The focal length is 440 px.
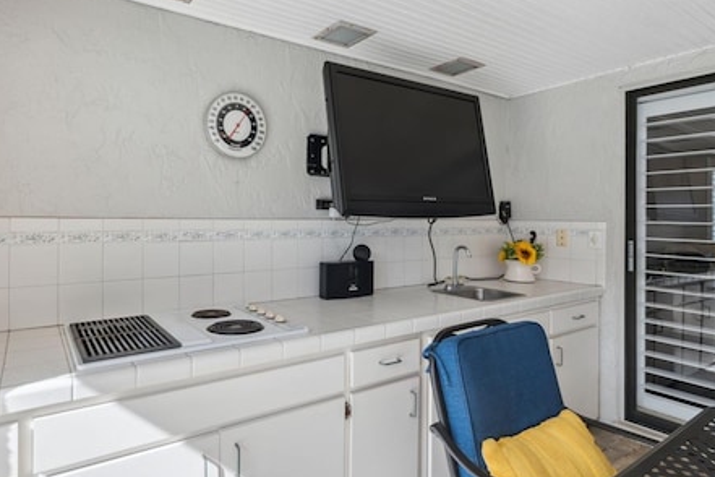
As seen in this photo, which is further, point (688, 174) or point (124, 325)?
point (688, 174)

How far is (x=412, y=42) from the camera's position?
250 cm

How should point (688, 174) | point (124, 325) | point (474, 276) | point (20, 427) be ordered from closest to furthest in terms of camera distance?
1. point (20, 427)
2. point (124, 325)
3. point (688, 174)
4. point (474, 276)

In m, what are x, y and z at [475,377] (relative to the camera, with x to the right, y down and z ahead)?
(0.32, 0.39, 1.33)

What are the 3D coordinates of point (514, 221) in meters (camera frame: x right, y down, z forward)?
(1.19, -0.14, 3.64)

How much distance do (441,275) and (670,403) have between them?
1507mm

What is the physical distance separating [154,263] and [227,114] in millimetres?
803

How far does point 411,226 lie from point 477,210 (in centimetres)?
48

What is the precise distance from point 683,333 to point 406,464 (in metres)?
2.00

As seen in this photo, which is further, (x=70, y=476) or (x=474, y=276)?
(x=474, y=276)

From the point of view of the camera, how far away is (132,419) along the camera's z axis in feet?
4.08

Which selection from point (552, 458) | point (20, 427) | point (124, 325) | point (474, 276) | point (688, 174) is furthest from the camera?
point (474, 276)

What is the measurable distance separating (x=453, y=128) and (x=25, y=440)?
2271 mm

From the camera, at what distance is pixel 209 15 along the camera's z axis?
6.61 ft

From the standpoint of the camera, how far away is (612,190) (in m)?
3.11

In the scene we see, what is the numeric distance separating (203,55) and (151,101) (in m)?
0.35

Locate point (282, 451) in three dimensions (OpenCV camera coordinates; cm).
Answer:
(-27, 75, 158)

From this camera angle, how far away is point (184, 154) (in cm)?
200

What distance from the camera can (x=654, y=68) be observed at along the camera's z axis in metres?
2.89

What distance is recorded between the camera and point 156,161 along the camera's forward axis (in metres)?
1.92

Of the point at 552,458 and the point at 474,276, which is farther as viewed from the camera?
the point at 474,276

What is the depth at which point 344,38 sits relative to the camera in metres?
2.39

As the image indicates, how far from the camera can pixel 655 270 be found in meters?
3.02
